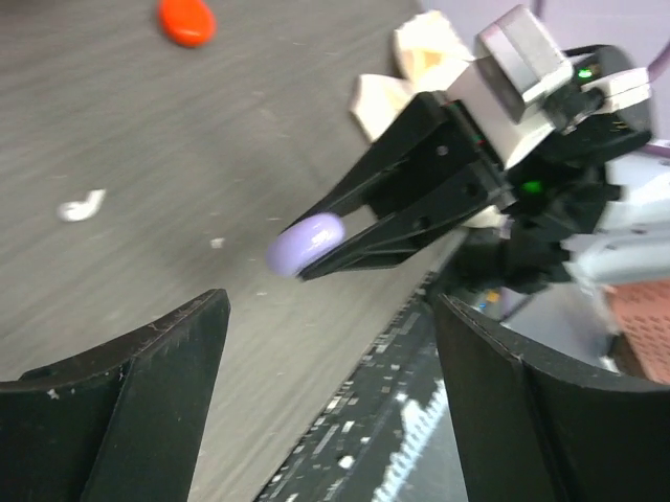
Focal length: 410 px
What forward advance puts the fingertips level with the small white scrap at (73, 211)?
134 millimeters
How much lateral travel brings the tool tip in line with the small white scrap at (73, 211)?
left: 194 millimeters
